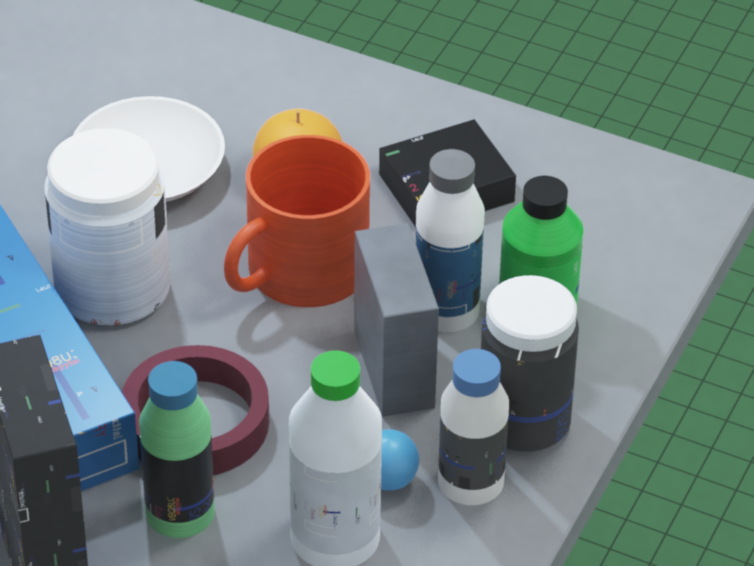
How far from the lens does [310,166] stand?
6.599ft

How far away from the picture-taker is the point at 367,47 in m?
3.29

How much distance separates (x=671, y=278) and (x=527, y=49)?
4.270 feet

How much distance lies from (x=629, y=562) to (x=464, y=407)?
976mm

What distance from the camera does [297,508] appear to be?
1802 millimetres

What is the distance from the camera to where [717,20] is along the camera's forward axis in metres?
3.33

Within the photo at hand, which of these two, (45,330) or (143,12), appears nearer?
(45,330)

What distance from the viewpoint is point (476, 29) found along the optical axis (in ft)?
10.88

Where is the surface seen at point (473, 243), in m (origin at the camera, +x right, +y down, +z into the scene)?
(0.065, -0.027, 1.926)

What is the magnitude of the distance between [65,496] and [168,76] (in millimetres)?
551

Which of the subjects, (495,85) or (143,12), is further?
(495,85)

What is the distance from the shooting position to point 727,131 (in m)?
3.19

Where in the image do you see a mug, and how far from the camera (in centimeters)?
[302, 243], 195.0 centimeters

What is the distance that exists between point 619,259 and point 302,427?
1.210 ft

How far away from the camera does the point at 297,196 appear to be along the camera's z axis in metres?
2.03

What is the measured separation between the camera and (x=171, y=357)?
1.92 meters

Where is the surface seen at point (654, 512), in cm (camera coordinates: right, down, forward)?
(27.1, 22.4, 279.3)

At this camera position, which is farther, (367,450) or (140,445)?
(140,445)
